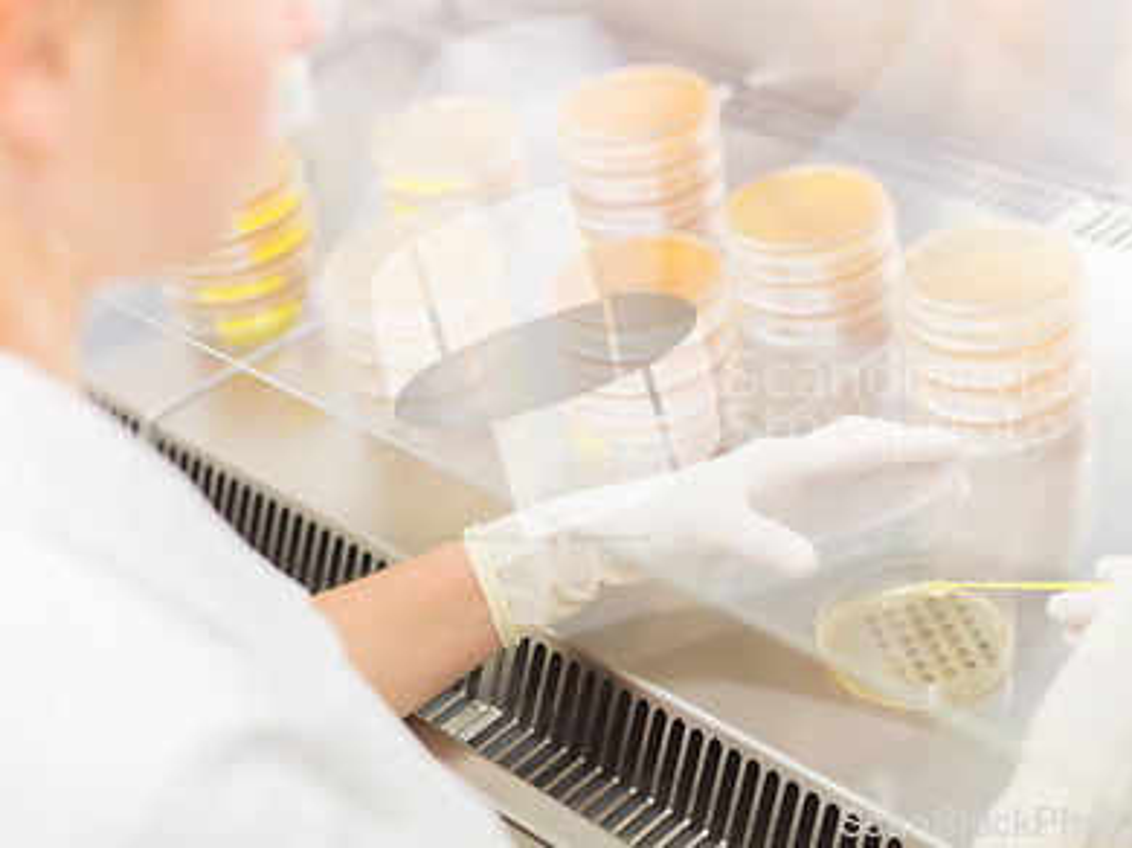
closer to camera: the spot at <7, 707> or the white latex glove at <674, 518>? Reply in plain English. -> Going with the spot at <7, 707>.
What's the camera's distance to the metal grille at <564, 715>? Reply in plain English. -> Roughly 1.27 meters from the viewpoint.
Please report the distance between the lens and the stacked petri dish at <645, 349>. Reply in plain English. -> I'd say 1.26 meters.
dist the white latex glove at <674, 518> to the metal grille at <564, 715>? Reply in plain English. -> 0.12 meters
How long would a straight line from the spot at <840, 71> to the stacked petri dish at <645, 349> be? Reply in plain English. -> Best guess: 0.39 meters.
